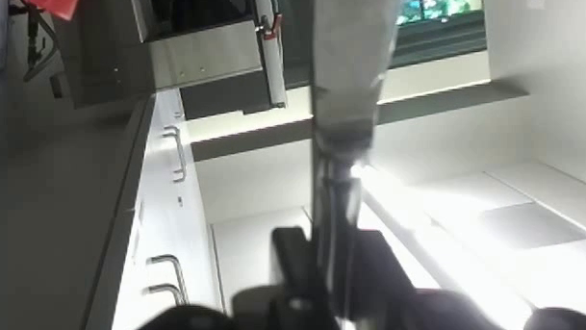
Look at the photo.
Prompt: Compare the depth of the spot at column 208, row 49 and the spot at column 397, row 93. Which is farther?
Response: That would be the spot at column 397, row 93.

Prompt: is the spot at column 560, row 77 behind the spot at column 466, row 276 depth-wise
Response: yes

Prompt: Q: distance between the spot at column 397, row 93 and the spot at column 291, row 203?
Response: Approximately 1.18 metres.

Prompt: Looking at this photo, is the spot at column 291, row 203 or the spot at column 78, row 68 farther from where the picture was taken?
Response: The spot at column 291, row 203 is the farther one.

